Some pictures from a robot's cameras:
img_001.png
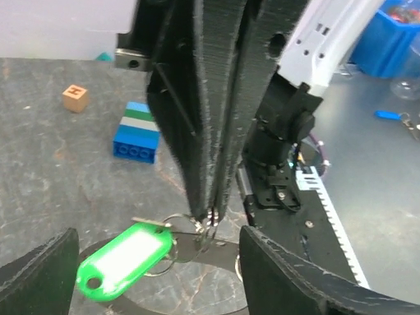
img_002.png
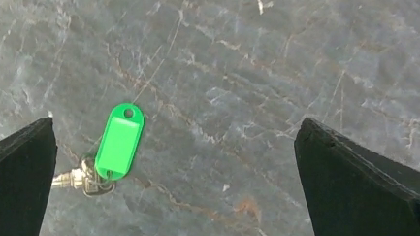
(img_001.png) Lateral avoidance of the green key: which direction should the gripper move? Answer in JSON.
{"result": "right"}
